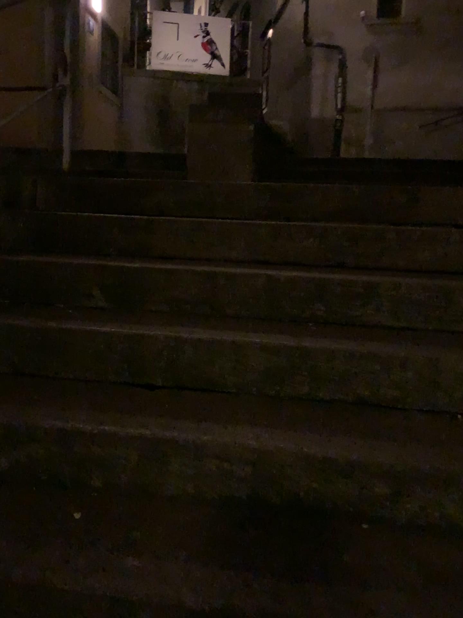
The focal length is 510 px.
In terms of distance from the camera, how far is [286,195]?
2348mm

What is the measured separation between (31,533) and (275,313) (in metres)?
0.99

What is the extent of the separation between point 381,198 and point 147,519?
172 cm

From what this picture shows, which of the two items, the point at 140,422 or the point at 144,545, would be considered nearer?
the point at 144,545

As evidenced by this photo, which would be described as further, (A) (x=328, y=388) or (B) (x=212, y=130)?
(B) (x=212, y=130)

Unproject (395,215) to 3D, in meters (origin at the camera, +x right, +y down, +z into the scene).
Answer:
(0.70, -0.37, 2.17)

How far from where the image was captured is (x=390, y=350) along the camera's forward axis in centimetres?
147

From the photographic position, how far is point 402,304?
1705mm

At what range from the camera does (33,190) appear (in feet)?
8.34

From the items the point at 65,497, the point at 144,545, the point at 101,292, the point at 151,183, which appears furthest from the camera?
the point at 151,183

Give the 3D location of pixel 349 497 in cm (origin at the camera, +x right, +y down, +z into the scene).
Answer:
(27, 44, 115)

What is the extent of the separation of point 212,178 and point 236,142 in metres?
0.32

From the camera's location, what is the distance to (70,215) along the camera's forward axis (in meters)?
2.32

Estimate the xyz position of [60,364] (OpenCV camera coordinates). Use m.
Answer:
(-0.52, 0.19, 1.57)

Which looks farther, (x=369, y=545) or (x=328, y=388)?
(x=328, y=388)

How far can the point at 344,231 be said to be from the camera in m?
2.09

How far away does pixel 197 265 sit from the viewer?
1.93 m

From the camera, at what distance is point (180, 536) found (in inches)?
43.0

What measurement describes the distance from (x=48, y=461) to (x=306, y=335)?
2.58 feet

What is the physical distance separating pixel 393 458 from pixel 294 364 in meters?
0.40

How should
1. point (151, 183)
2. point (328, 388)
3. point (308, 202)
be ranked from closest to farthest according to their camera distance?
point (328, 388) < point (308, 202) < point (151, 183)

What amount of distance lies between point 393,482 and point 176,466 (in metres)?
0.50

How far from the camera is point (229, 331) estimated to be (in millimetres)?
1582
